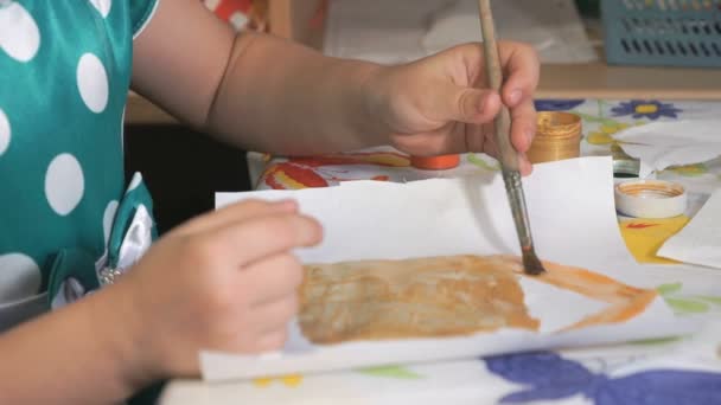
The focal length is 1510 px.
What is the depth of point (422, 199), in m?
0.786
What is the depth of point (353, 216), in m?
0.773
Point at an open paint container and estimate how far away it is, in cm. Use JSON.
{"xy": [650, 199], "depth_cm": 80.6}
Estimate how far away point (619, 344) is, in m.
0.664
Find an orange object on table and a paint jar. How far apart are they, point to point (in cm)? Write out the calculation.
Orange object on table: at (435, 162), depth ≈ 90.0 cm
Paint jar: at (556, 137), depth ≈ 85.3 cm
Difference in the image plane ≈ 6.7 cm
Depth difference = 90.0 − 85.3 = 4.7 cm
Straight-line distance = √(difference in the image plane² + depth difference²) = √(6.7² + 4.7²) = 8.2 cm
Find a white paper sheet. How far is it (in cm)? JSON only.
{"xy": [453, 232], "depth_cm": 76.3}
